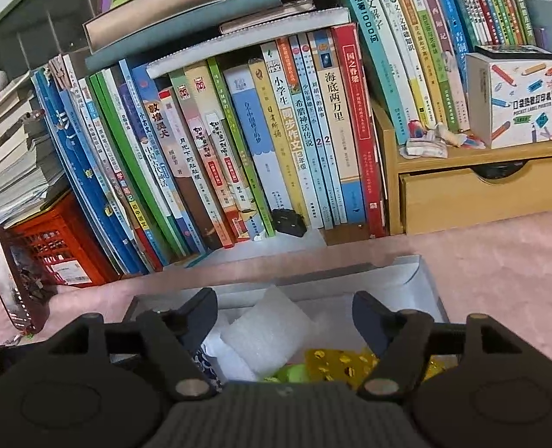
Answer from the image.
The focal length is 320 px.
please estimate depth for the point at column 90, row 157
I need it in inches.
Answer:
12.2
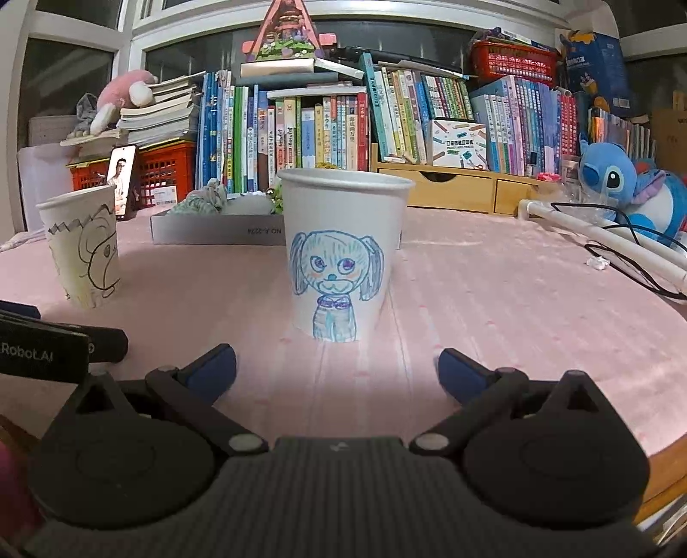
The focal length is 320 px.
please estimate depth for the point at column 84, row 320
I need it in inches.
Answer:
6.9
